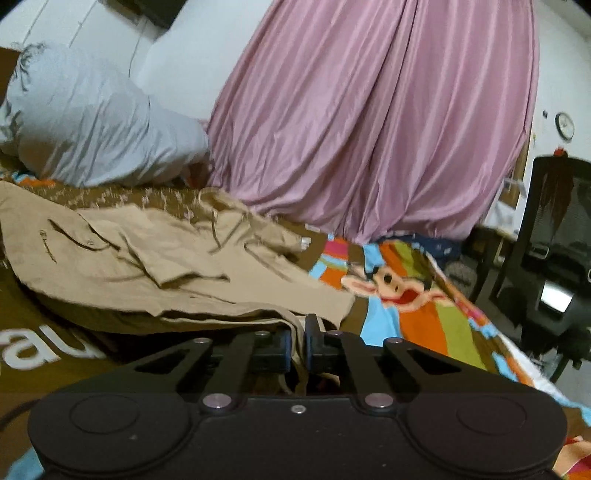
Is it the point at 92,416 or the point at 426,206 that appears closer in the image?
the point at 92,416

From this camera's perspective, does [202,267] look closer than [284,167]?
Yes

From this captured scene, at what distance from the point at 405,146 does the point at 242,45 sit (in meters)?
1.16

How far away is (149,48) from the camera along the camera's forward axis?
139.1 cm

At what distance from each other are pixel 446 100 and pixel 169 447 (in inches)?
66.60

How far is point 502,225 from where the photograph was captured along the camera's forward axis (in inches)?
52.92

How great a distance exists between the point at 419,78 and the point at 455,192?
0.68 m

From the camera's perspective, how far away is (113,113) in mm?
728

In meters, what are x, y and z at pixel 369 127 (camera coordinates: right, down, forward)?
(0.350, -0.628, 1.244)

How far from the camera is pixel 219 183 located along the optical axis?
1.45m

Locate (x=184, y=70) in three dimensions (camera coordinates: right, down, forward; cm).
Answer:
(-76.5, -121.9, 142.1)

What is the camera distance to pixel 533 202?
68.7 centimetres

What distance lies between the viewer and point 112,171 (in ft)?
2.53

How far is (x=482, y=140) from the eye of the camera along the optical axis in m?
1.25

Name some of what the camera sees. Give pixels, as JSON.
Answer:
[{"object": "bed", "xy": [55, 314]}, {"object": "beige shirt", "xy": [147, 259]}]

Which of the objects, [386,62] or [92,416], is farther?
[386,62]

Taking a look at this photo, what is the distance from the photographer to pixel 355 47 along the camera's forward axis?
1.13 m

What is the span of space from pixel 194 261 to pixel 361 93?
1.20 meters
